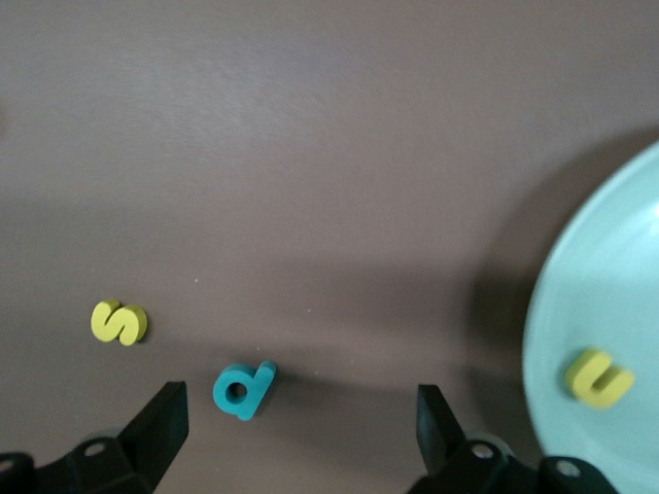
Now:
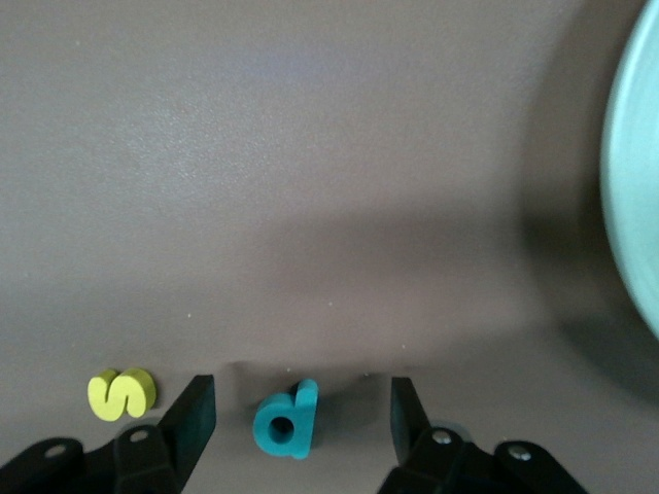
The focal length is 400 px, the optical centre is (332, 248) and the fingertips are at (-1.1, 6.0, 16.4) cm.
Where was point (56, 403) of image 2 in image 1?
[61, 312]
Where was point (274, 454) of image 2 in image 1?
[224, 410]
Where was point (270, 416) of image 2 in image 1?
[231, 380]
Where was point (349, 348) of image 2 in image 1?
[311, 347]
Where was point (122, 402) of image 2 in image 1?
[118, 329]
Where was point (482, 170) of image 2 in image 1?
[457, 252]
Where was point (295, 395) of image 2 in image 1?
[256, 370]
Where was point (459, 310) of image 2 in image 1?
[403, 347]
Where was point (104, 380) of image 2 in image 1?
[109, 307]
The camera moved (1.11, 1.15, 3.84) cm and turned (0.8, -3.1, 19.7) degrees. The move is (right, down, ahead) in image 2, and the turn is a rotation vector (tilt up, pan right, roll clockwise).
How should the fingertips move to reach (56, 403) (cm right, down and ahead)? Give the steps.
Same point in image 1: (61, 312)
Lens distortion: small
With the camera's turn undone = (61, 312) rotated by (-0.8, 3.1, -19.7) degrees = (127, 397)
Shift in x = 127 - 56 = 71 px
Pixels from centre = 127 - 332 = -205 px
Depth = (focal length * move right - pixels from centre * move ahead) / shift = (400 * 1.11 - (-205) * 3.84) / 71 = (444 - (-787.2)) / 71 = 1231.2 / 71 = 17.3 cm
Right of the camera ~ -12.1 cm
Down from the camera ~ 6.8 cm
Offset = (right, down, depth) - fingertips = (-12.1, 6.8, 17.3) - (-1.1, 6.0, 16.4) = (-11.0, 0.8, 0.9) cm
Between the fingers? no
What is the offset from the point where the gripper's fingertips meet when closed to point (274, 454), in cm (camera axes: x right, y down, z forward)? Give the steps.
Same point in image 1: (224, 410)
Lens distortion: small
With the camera's turn undone = (224, 410) rotated by (-0.8, 3.1, -19.7) degrees = (307, 438)
Shift in x = 307 - 274 = 33 px
Pixels from centre = 307 - 332 = -25 px
Depth = (focal length * move right - pixels from centre * move ahead) / shift = (400 * 1.11 - (-25) * 3.84) / 33 = (444 - (-96)) / 33 = 540 / 33 = 16.4 cm
Right of the camera = (x - centre x) * depth / focal length = (274 - 332) * 16.4 / 400 = -2.4 cm
Down from the camera = (y - centre y) * depth / focal length = (454 - 248) * 16.4 / 400 = 8.4 cm
Offset = (right, down, depth) - fingertips = (-2.4, 8.4, 16.4) - (-1.1, 6.0, 16.4) = (-1.3, 2.4, 0.0) cm
Between the fingers? no
